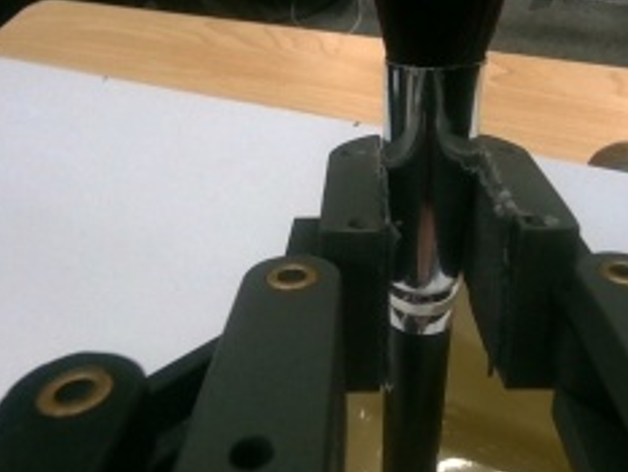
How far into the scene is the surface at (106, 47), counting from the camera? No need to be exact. 49 centimetres
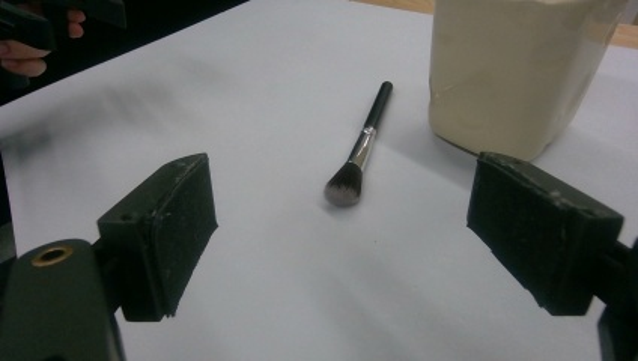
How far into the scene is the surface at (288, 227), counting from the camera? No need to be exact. 22 centimetres
